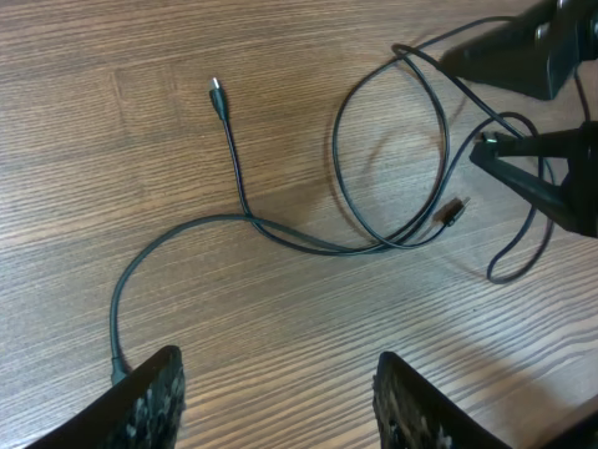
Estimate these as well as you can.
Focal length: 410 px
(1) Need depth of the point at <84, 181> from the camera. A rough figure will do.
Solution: Approximately 26cm.
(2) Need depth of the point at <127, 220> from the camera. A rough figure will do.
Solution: Approximately 27cm.
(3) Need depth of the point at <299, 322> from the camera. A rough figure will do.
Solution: Approximately 33cm.
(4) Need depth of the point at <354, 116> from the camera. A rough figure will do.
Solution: Approximately 33cm.
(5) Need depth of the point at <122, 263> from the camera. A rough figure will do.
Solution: Approximately 27cm.
